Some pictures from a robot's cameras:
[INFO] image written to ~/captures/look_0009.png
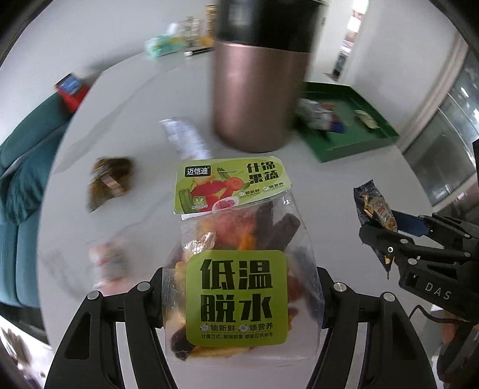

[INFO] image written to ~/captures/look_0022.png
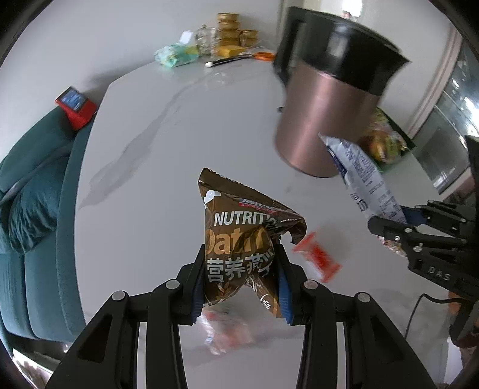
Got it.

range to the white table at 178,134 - 31.7 cm.
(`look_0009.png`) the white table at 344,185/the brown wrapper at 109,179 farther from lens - The white table.
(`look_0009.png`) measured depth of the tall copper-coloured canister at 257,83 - 18.2 cm.
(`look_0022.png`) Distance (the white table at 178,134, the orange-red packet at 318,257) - 30.3 cm.
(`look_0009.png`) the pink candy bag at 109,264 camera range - 16.1 cm.
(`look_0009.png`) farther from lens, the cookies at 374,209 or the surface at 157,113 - The surface at 157,113.
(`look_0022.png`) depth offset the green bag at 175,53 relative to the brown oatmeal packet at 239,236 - 38.1 cm.
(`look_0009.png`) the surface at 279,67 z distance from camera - 16.2 cm.
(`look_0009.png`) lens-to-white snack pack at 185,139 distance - 25.6 cm.
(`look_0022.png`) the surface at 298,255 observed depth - 21.4 cm.
